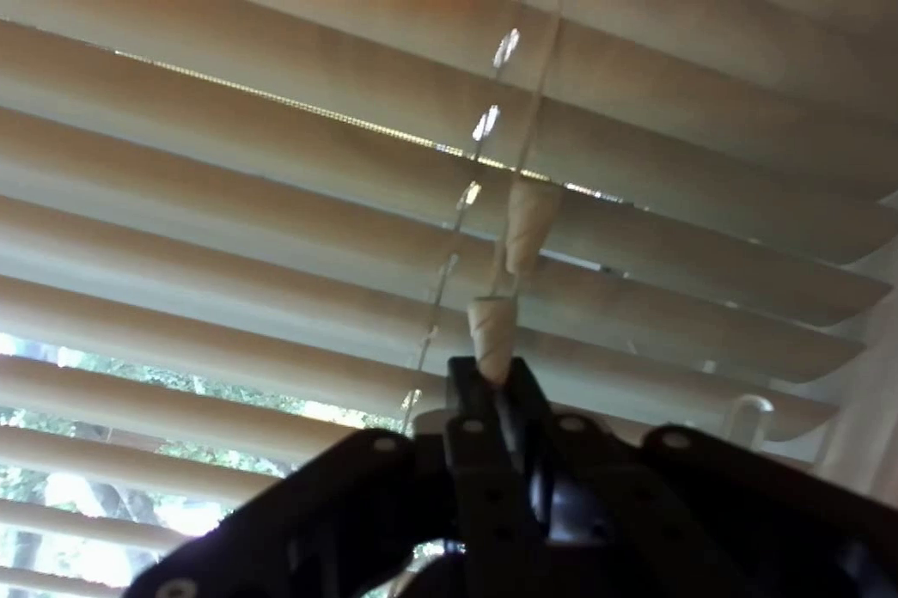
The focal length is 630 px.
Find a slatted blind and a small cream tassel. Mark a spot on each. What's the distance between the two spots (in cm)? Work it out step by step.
Slatted blind: at (167, 302), depth ≈ 17.4 cm
Small cream tassel: at (491, 336), depth ≈ 15.9 cm
Difference across the image ≈ 8.7 cm
Depth difference = 17.4 − 15.9 = 1.5 cm
Distance = √(difference across the image² + depth difference²) = √(8.7² + 1.5²) = 8.8 cm
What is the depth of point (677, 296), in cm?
17.9
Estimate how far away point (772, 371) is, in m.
0.185
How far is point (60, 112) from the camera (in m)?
0.156
